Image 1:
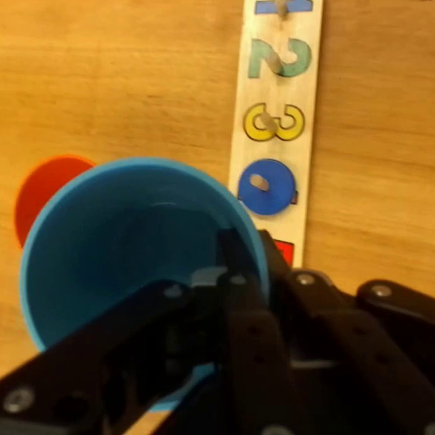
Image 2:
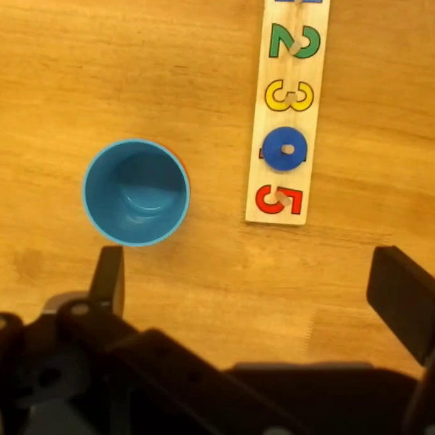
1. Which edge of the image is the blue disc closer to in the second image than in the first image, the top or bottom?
top
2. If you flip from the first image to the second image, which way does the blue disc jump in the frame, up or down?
up
